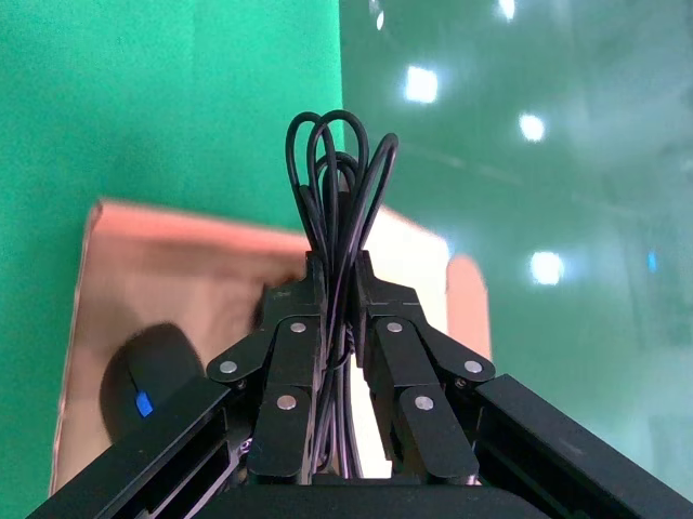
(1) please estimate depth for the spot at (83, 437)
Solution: About 26.4 centimetres.
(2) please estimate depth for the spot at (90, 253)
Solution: About 28.3 centimetres.
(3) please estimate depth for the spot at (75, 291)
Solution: About 28.2 centimetres.
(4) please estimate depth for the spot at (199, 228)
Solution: About 30.9 centimetres.
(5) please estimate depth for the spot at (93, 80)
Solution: About 31.2 centimetres.
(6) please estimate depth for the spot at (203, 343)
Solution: About 31.9 centimetres.
